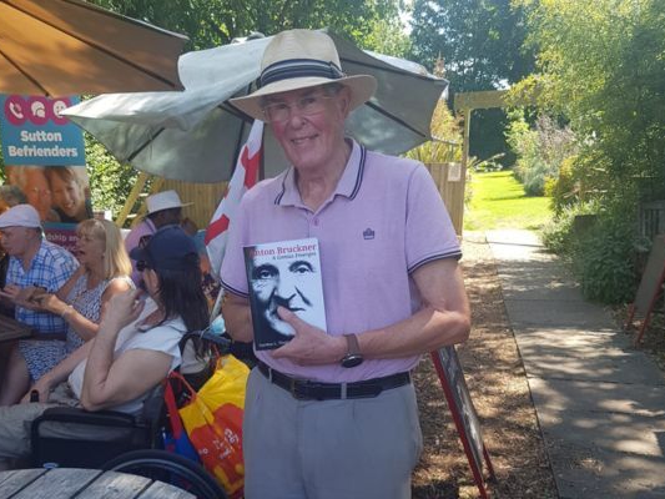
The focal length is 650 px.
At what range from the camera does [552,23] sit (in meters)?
8.62

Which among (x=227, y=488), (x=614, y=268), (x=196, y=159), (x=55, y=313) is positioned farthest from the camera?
(x=614, y=268)

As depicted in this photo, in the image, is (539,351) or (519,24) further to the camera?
(519,24)

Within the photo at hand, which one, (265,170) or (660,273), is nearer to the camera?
(265,170)

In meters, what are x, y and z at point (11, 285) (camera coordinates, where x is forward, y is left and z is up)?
(3.80, 1.90, -0.21)

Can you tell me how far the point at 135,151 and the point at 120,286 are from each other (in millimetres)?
1498

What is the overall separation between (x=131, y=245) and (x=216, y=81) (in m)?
2.27

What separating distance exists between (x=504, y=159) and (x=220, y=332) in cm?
4059

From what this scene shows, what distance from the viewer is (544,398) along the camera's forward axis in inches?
189

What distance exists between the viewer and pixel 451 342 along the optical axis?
5.90ft

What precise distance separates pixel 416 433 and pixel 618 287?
6.30m

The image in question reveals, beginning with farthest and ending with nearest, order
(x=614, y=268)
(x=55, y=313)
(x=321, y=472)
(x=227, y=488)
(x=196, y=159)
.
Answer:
(x=614, y=268)
(x=196, y=159)
(x=55, y=313)
(x=227, y=488)
(x=321, y=472)

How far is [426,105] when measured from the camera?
4710 mm

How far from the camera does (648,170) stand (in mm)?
7718

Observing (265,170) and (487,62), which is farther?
(487,62)

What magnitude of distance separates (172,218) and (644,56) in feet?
17.6

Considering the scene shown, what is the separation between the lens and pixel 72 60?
3.47 meters

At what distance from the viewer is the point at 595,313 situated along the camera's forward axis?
23.5 feet

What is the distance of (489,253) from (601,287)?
12.9ft

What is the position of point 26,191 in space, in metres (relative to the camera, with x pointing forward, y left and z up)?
(5.63, 2.69, 0.51)

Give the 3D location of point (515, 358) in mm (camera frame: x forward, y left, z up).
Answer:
(5820, -1639, -976)

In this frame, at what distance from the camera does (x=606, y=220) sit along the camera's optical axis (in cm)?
843

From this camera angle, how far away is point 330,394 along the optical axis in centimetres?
183
